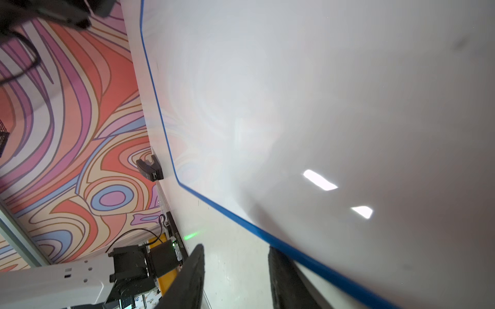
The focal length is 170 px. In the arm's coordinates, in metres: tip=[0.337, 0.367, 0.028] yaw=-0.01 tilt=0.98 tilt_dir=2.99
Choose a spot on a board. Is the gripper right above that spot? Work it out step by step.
Board: at (321, 107)
Spot straight below the gripper: (266, 238)
Gap right in the image ≈ 0.028 m
Gap up in the image ≈ 0.074 m
Image right, in the arm's axes = (cos(yaw), sin(yaw)) = (cos(-0.01), sin(-0.01)) = (1.000, -0.010)
Image up, in the arm's axes = (-sin(yaw), cos(yaw)) = (0.010, 1.000)
Move = gap right * image right + gap up * image up = 0.028 * (1.000, -0.010) + 0.074 * (0.010, 1.000) = (0.029, 0.074) m
Goal = tip + move = (0.337, 0.367) + (0.029, 0.074) = (0.366, 0.441) m
Length of the move = sqrt(0.029^2 + 0.074^2) = 0.079 m
Lined up (within 0.02 m)? 0.079 >= 0.02, so no
